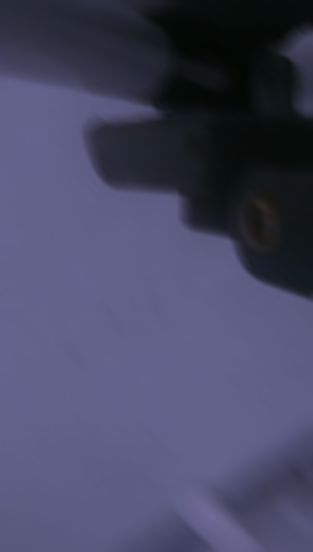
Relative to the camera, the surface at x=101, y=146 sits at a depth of 10 centimetres.
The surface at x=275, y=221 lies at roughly 7 centimetres from the camera.
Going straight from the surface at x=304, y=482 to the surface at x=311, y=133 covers 15 centimetres.
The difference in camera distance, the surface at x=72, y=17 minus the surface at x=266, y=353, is -9 centimetres.
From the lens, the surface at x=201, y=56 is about 9 centimetres away.
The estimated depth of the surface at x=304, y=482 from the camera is 21 centimetres.
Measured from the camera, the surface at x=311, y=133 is 8 centimetres away.
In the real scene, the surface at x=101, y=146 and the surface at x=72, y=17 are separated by 3 centimetres, point to point.
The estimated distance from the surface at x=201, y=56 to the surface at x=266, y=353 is 8 centimetres.
